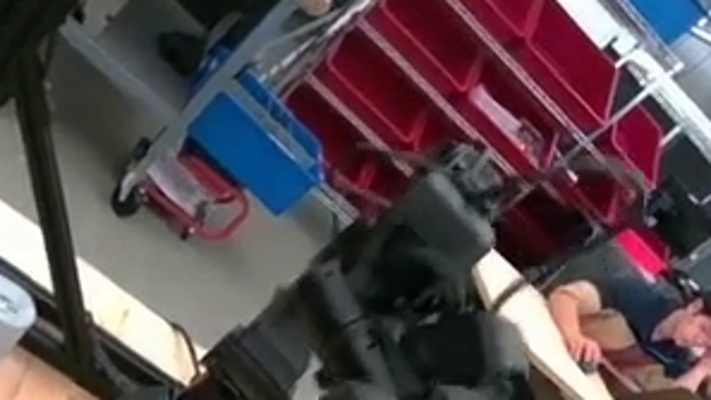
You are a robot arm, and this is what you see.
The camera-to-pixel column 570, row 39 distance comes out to 3.88 meters.
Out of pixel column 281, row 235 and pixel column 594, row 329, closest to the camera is pixel column 594, row 329.
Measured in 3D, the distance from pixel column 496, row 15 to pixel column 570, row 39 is 0.39 meters.
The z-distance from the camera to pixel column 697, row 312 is 3.18 meters.
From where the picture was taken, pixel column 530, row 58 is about 3.84 meters away.
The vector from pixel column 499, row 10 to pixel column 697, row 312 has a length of 1.57 meters.
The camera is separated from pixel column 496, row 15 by 3.76 meters.
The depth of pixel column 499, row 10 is 3.76 meters.
